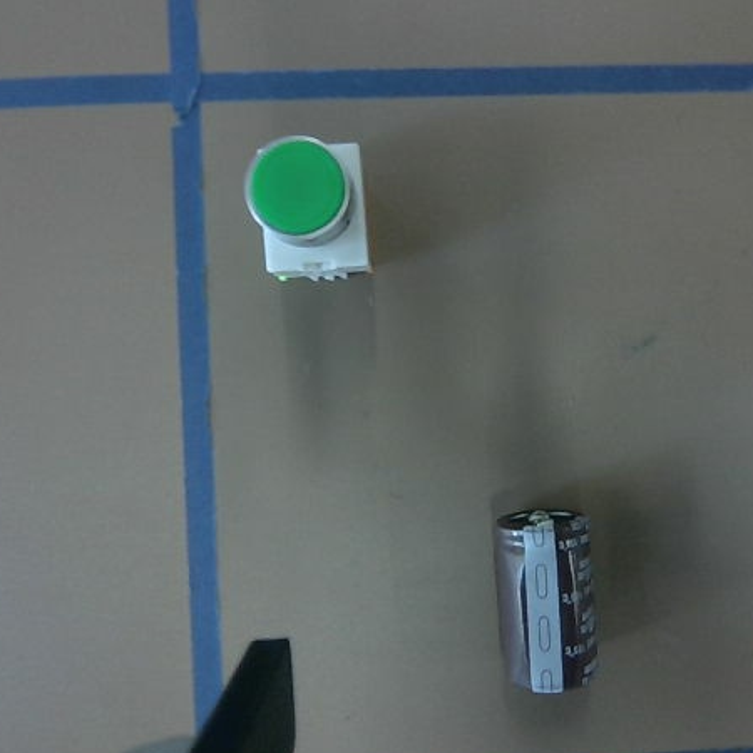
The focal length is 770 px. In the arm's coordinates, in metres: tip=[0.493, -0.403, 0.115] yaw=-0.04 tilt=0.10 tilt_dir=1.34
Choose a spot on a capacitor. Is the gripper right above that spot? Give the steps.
Capacitor: at (548, 623)
Spot straight below the gripper: (494, 546)
Offset right in the image ≈ 0.016 m
Offset up in the image ≈ -0.023 m
Image right, in the arm's axes = (cos(yaw), sin(yaw)) = (cos(-0.04), sin(-0.04)) = (0.999, -0.040)
Image up, in the arm's axes = (-sin(yaw), cos(yaw)) = (0.040, 0.999)
Move = offset right * image right + offset up * image up = 0.016 * (0.999, -0.040) + (-0.023) * (0.040, 0.999) = (0.015, -0.024) m
New position = tip + move = (0.493, -0.403) + (0.015, -0.024) = (0.508, -0.427) m
Length of the move = sqrt(0.015^2 + (-0.024)^2) = 0.028 m
Lined up (within 0.02 m)? 0.028 >= 0.02, so no
